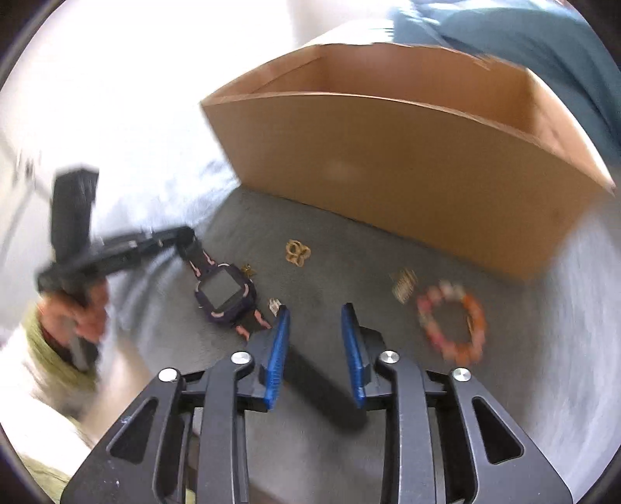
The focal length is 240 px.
[request] Answer this for the image: the cardboard box at (x=387, y=174) closer to the camera than the surface at (x=305, y=289)?
[reply] yes
[request] Answer this for the image: the surface at (x=457, y=306) closer to the camera than the surface at (x=374, y=358)?
[reply] no
[request] Answer this for the image: the surface at (x=257, y=347) closer to the camera than the surface at (x=483, y=286)?
[reply] yes
[request] how far away is the surface at (x=366, y=285) from the cardboard box at (x=387, y=174)
Report lengths in cm. Tell me briefly.
[reply] They're about 6.9 cm apart.
[request] Camera distance of the surface at (x=366, y=285) in cm? Tell me briefly.
[reply] Around 15.0 cm.
[request] Camera distance of the surface at (x=507, y=337) in cm? Tell me briefly.
[reply] I'd estimate 10.8 cm.
